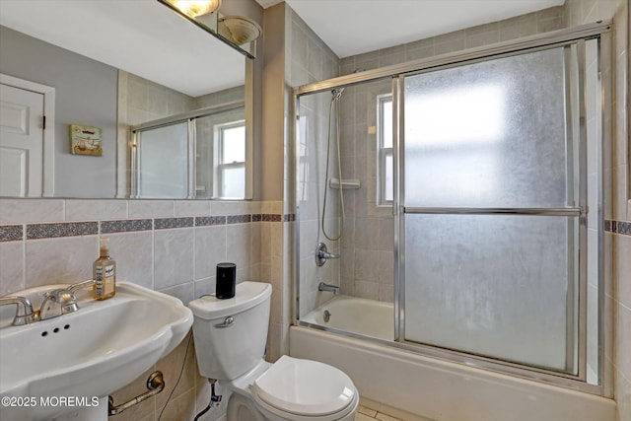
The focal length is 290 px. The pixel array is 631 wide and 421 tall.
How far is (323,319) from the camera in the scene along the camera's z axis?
2092 millimetres

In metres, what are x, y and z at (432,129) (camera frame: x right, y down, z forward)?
(0.64, -0.44, 1.60)

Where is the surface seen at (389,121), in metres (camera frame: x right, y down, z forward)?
(0.56, -0.66, 2.20)

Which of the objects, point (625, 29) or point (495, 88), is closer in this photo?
point (625, 29)

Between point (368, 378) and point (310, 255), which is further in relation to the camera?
point (310, 255)

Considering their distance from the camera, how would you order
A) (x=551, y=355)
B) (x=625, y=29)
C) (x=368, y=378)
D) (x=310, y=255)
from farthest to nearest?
(x=310, y=255) > (x=368, y=378) > (x=551, y=355) > (x=625, y=29)

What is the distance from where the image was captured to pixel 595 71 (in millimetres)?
1246

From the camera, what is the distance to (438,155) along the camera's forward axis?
1585 millimetres

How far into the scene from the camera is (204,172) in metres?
1.53

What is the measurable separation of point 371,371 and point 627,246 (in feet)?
4.12

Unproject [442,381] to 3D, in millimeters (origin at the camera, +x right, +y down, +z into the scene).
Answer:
(629, 847, 1461)

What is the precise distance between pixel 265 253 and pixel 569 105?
5.66 feet

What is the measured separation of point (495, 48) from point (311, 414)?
178 centimetres

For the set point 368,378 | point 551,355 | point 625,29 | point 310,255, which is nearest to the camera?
point 625,29

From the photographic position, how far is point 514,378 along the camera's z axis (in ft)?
4.40

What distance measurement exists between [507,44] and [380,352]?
1.66 metres

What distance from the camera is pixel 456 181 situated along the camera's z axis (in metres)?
1.54

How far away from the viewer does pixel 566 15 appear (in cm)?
181

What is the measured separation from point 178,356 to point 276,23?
76.1 inches

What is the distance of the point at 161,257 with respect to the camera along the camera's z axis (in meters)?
1.28

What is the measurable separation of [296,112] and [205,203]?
844mm

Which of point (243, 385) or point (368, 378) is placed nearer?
point (243, 385)

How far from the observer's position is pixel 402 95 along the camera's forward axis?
1.64 meters
